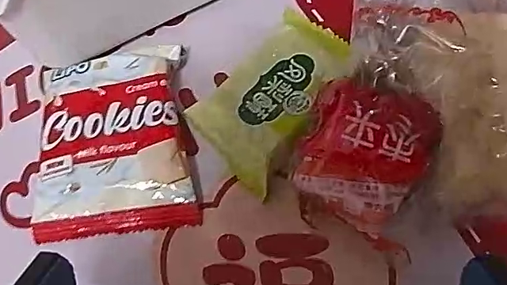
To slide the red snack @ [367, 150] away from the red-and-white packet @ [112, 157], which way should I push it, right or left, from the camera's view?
Right
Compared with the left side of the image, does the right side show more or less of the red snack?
More
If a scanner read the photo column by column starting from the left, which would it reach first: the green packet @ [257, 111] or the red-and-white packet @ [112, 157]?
The red-and-white packet
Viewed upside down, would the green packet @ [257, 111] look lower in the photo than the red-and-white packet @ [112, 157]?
Yes
